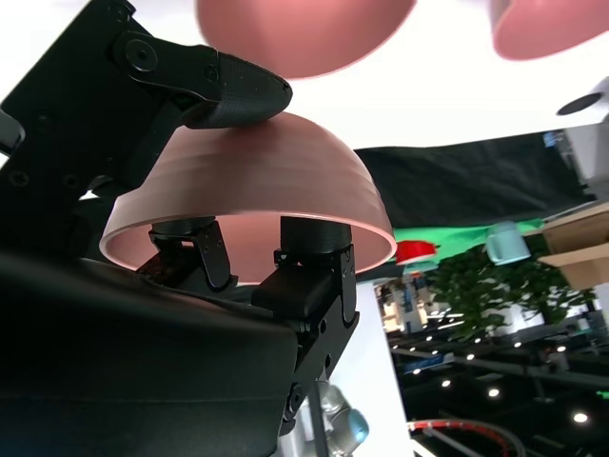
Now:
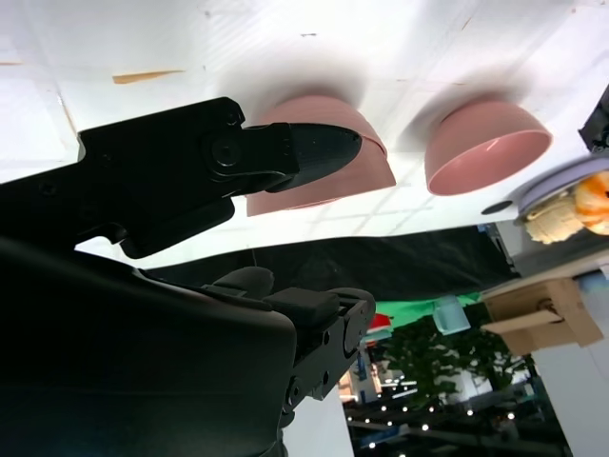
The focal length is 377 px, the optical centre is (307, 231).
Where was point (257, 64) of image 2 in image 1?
out of view
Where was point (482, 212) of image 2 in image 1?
[558, 112]
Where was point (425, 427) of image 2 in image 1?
[471, 356]
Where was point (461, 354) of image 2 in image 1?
[512, 288]
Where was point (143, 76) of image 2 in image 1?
out of view
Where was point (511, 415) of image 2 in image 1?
[561, 348]
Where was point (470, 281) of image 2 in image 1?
[533, 205]
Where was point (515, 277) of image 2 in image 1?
[588, 200]
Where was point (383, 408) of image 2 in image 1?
[429, 338]
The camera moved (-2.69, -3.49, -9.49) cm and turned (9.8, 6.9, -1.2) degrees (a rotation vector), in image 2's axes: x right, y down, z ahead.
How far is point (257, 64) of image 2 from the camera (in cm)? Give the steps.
Match in image 1: out of view, so can't triangulate
Depth ≈ 26.1 cm
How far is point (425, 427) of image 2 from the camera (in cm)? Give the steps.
Match in image 1: (471, 356)
Lens distortion: small
Without the rotation = (471, 356) rotated by (-9.8, -6.9, 1.2) degrees = (426, 428)
Disparity in x = 426 - 425 = 1 px, too small to triangulate
Depth ≈ 502.2 cm
